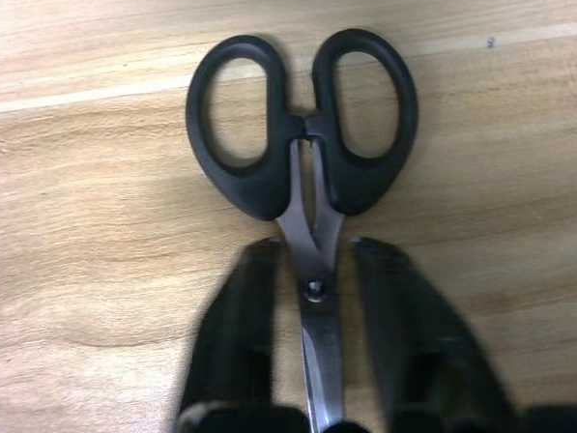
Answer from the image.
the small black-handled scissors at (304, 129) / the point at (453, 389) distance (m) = 0.08
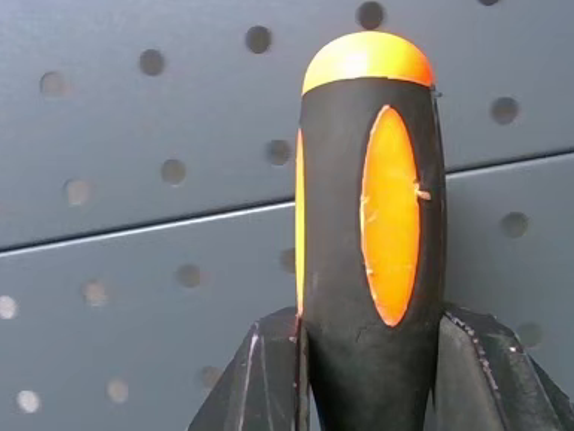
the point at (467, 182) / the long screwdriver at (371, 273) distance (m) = 0.05
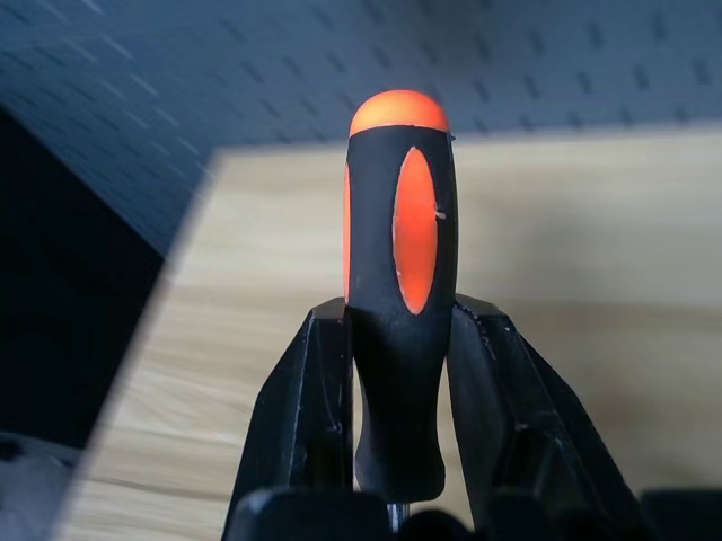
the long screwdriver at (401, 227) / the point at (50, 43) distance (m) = 0.31
